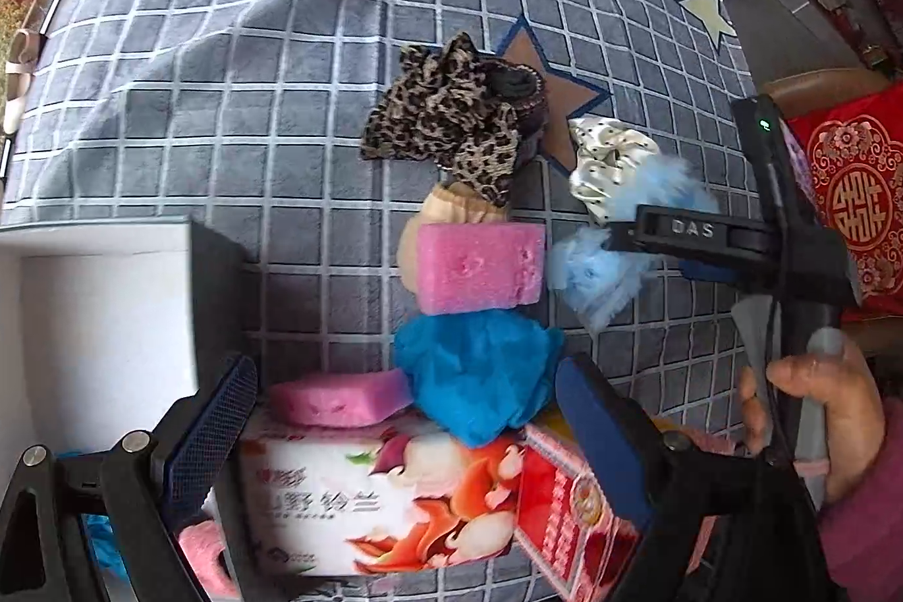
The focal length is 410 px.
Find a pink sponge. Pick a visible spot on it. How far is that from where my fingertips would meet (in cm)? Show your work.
Where the fingertips would meet: at (404, 352), depth ~ 13.1 cm
Pink sponge: at (471, 265), depth ~ 20.9 cm
Ahead = object depth - fingertip depth = 20.9 - 13.1 = 7.8 cm
Right of the fingertips ~ 3.5 cm
Down from the fingertips ~ -2.5 cm
Total distance = sqrt(ahead**2 + right**2 + down**2) = sqrt(7.8**2 + 3.5**2 + (-2.5)**2) = 8.9 cm
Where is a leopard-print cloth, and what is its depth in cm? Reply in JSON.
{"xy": [438, 113], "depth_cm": 21.1}
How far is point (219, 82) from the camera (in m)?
0.254
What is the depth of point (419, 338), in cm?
21.4
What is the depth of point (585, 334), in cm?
27.7
